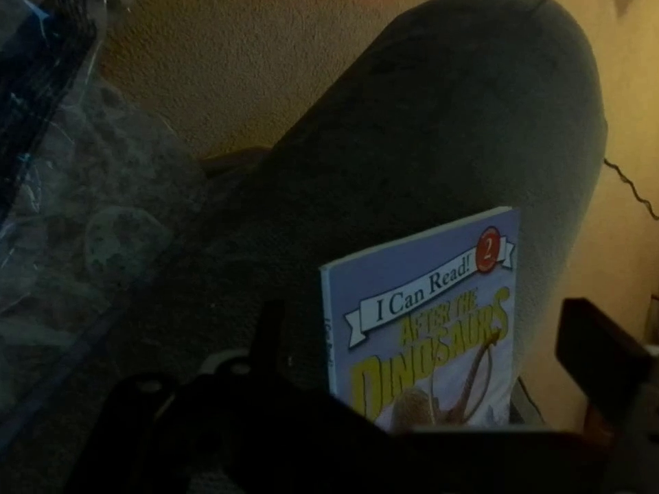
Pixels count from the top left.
greater camera distance (point x=412, y=427, point x=281, y=110):
Point x=281, y=110
less depth (point x=289, y=224 vs point x=622, y=159):
Point x=289, y=224
distance between point x=281, y=110 and point x=84, y=250:
81.0 centimetres
